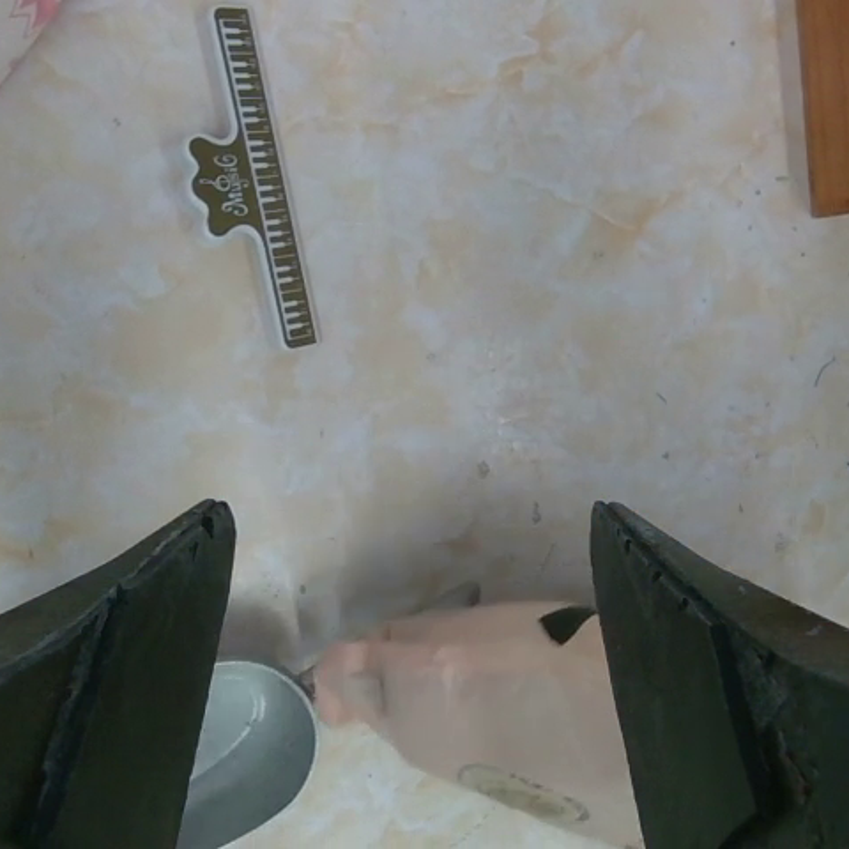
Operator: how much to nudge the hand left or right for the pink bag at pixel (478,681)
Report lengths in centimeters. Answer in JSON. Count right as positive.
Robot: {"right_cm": 2.7}
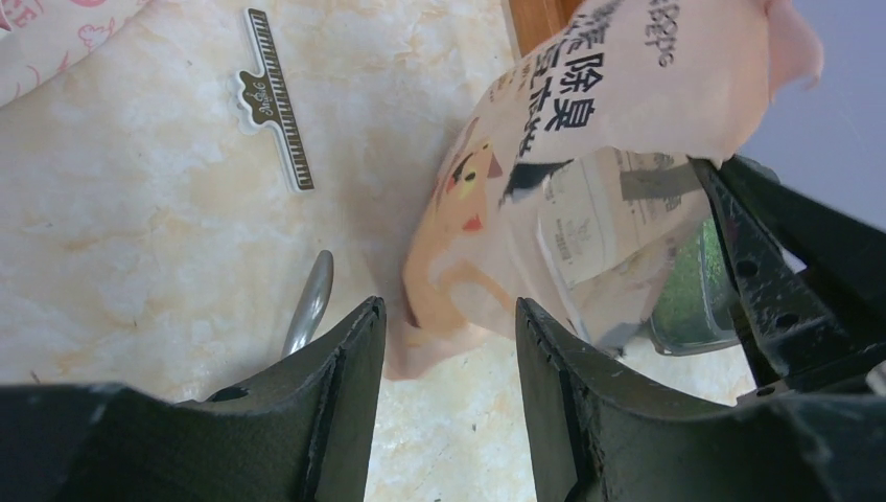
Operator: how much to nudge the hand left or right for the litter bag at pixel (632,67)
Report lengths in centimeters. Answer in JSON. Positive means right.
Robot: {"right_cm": 8.8}
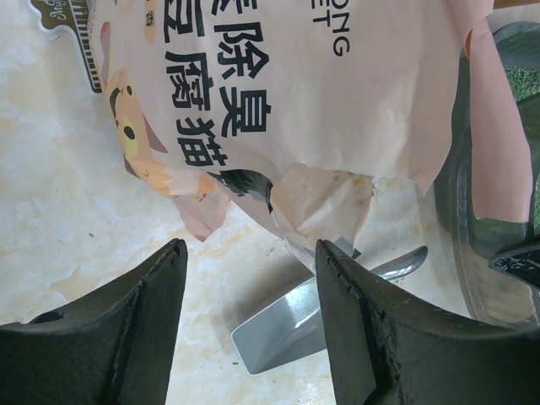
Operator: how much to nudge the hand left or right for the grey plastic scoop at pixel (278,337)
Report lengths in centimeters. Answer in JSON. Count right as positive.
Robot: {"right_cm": 2.9}
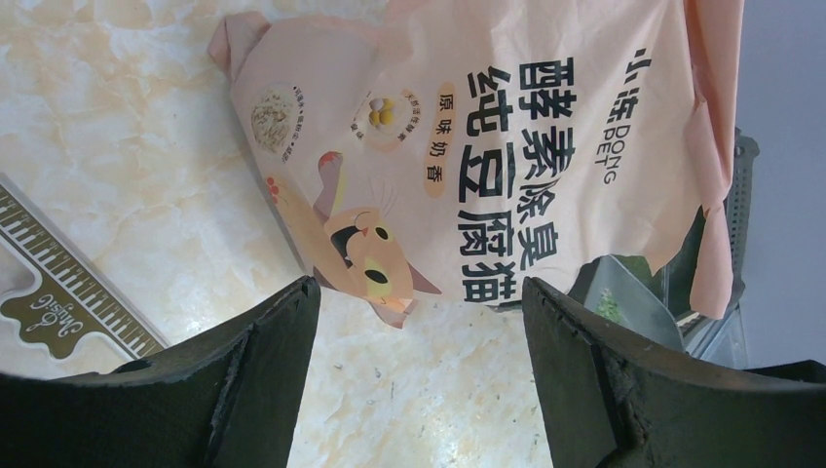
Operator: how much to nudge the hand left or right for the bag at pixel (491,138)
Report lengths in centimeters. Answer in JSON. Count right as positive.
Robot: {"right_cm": 3.1}
